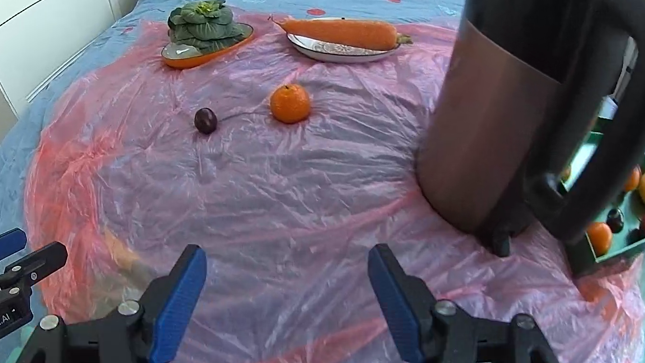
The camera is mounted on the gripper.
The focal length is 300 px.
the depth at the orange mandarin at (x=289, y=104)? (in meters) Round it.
0.31 m.
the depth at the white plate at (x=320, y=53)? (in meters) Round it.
0.40 m.
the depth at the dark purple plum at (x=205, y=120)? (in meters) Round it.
0.32 m.
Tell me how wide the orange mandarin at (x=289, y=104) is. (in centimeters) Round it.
5 cm.
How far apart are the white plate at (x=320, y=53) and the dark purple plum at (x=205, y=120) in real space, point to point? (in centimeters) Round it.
20 cm.
